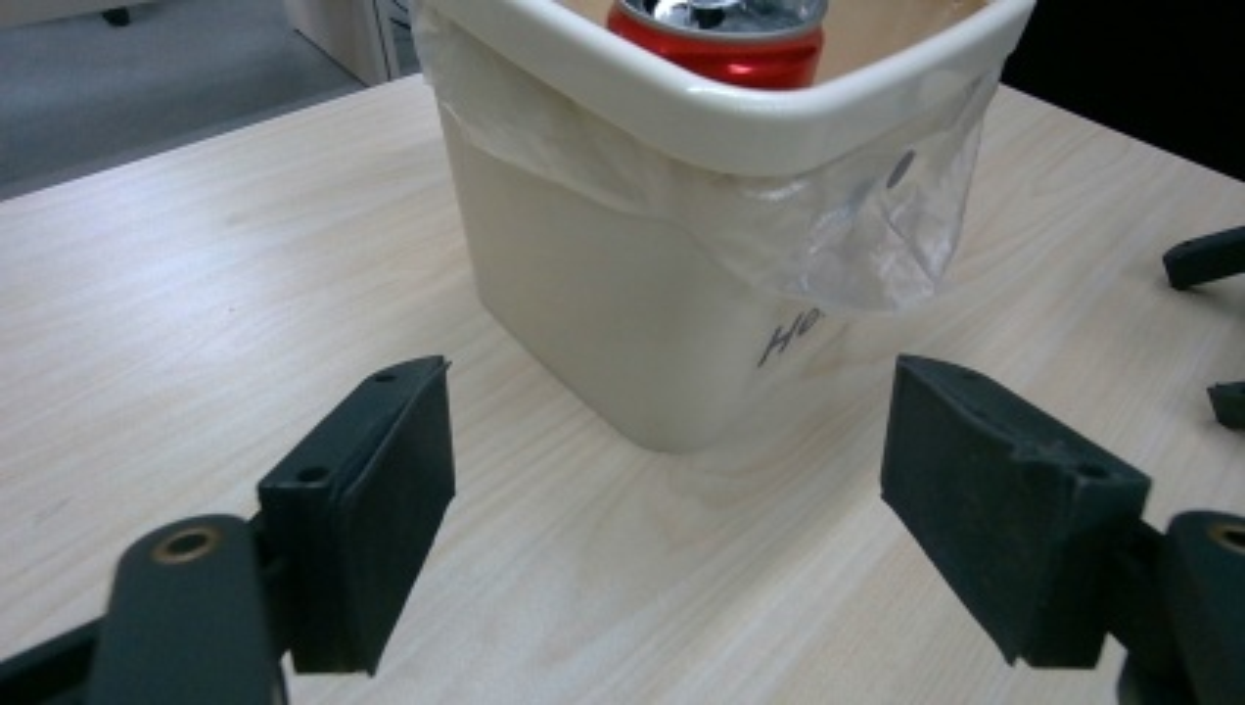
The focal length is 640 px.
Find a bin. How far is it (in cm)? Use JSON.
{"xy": [694, 210], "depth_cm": 15.4}
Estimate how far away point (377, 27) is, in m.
1.484
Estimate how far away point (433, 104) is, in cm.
40.9
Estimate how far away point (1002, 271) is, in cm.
34.2
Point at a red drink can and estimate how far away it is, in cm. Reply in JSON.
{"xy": [744, 42], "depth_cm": 14.5}
